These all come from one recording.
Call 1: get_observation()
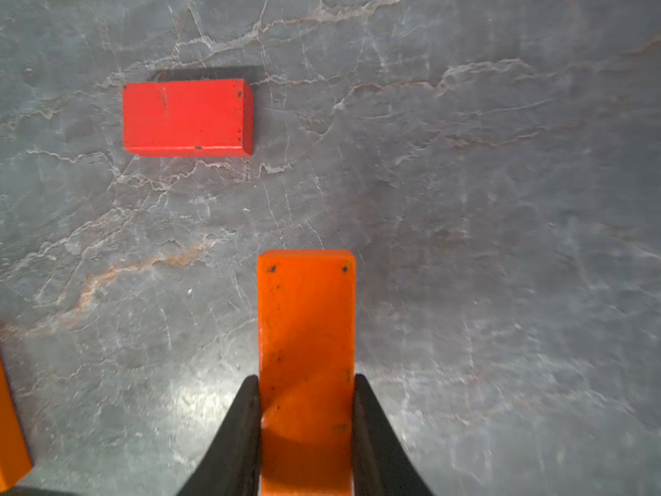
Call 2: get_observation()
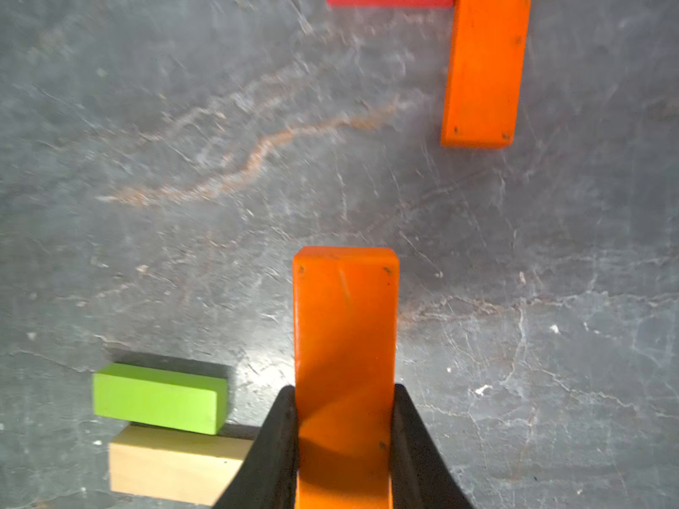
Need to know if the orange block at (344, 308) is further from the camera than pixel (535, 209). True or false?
False

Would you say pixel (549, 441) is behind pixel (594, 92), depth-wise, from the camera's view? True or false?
True

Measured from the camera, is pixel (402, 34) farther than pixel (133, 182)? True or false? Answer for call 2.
False

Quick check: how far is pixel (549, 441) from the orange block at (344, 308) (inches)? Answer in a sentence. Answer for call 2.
A straight line from pixel (549, 441) to the orange block at (344, 308) would be 6 inches long.

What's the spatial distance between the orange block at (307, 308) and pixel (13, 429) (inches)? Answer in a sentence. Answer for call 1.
Between the orange block at (307, 308) and pixel (13, 429), the distance is 8 inches.

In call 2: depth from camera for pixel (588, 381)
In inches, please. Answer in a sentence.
Seen from the camera, pixel (588, 381) lies at a depth of 6 inches.

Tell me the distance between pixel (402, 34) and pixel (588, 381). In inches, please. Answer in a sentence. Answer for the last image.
Between pixel (402, 34) and pixel (588, 381), the distance is 8 inches.

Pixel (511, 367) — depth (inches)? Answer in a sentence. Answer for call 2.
Judging by eye, pixel (511, 367) is 6 inches from the camera.

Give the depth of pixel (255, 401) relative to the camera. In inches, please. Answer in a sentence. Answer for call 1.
The range from the camera to pixel (255, 401) is 3 inches.

